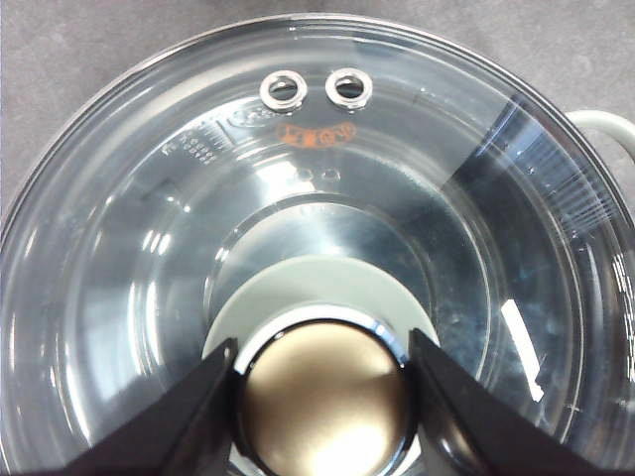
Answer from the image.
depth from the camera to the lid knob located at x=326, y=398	9.2 cm
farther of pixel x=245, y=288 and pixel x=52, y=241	pixel x=52, y=241
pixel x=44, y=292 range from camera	16.9 cm
